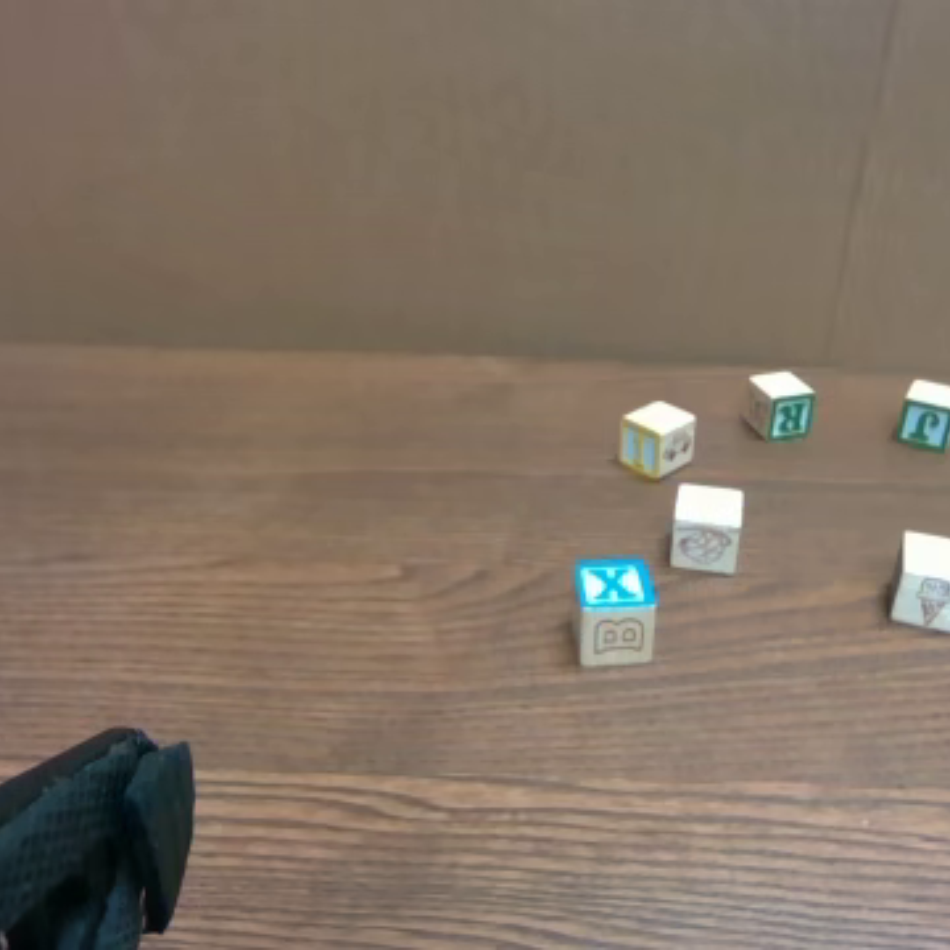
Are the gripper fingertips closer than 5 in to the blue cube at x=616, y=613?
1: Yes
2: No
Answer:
2
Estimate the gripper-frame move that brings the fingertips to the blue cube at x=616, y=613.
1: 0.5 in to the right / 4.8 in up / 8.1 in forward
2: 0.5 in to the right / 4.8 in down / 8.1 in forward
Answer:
2
